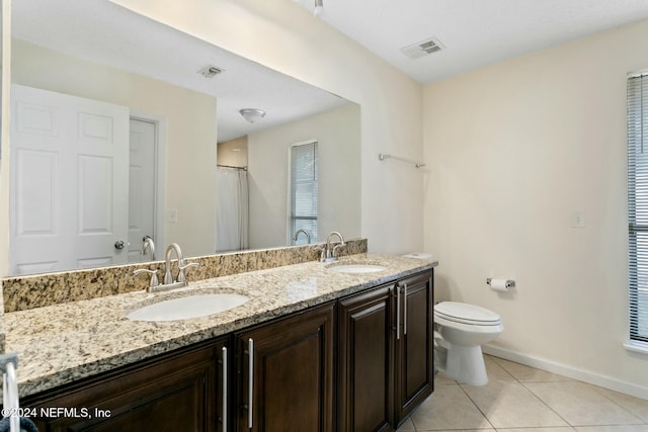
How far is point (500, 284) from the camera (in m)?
2.607
